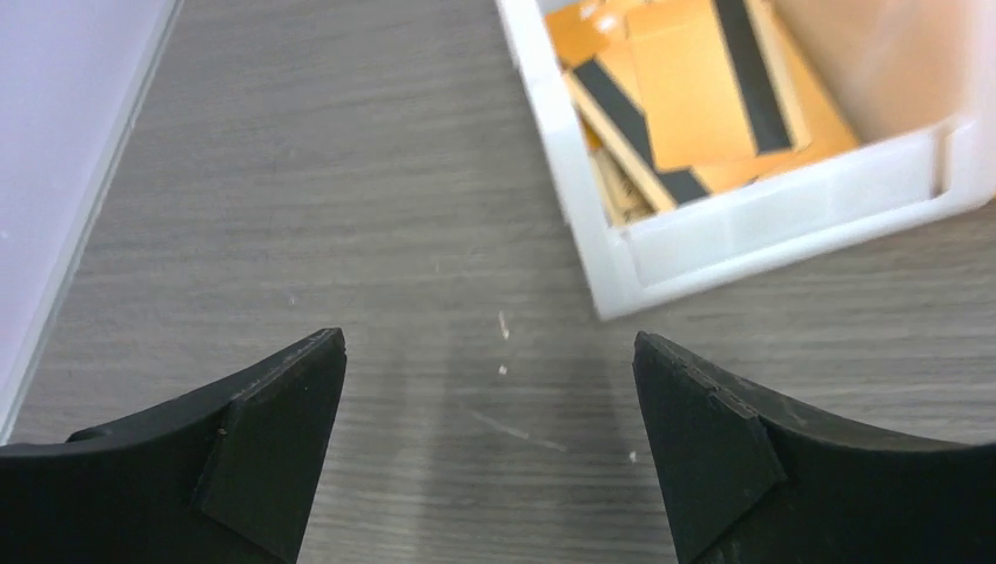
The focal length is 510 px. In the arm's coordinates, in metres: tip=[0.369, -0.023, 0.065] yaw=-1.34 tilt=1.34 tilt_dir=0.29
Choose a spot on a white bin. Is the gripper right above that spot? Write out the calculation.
White bin: pixel (901, 53)
Where the gripper would land: (519, 385)
Error right in the picture ≈ 0.129 m
Error up in the picture ≈ 0.078 m
Picture right, in the arm's axes = (cos(yaw), sin(yaw)) = (cos(-1.34), sin(-1.34)) = (0.229, -0.973)
Picture up, in the arm's axes = (-sin(yaw), cos(yaw)) = (0.973, 0.229)
Move = error right × picture right + error up × picture up = 0.129 × (0.229, -0.973) + 0.078 × (0.973, 0.229) = (0.105, -0.108) m
Target = tip + move = (0.369, -0.023) + (0.105, -0.108) = (0.474, -0.131) m
Distance to move = √(0.105² + (-0.108)²) = 0.151 m
Lined up (within 0.02 m)? 0.151 ≥ 0.02, so no
